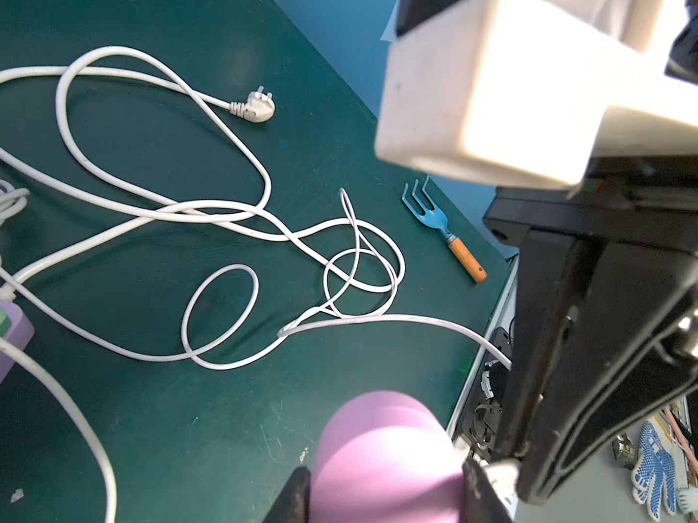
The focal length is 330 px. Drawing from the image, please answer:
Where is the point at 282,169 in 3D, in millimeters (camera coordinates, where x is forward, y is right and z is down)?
(450, -84, -110)

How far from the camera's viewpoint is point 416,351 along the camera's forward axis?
415mm

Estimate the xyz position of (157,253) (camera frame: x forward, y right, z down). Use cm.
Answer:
(32.8, -17.6, -0.5)

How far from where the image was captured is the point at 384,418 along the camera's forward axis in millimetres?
81

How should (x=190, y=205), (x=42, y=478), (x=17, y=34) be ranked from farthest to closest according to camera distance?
(x=17, y=34) > (x=190, y=205) > (x=42, y=478)

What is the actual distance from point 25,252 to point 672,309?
0.391 m

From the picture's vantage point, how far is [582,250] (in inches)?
3.84

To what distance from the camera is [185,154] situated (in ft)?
1.286

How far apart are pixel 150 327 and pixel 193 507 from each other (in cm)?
13.8

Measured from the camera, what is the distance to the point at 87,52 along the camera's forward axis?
396mm

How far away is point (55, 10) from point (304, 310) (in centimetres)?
39.9

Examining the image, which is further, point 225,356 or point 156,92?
point 156,92

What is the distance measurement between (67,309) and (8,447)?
9.2cm

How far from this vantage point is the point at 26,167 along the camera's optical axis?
30.7 centimetres

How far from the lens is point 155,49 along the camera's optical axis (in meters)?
0.443

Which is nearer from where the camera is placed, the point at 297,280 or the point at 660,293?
the point at 660,293

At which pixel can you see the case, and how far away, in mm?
(383, 452), 77 mm

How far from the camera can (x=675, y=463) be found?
55.6cm
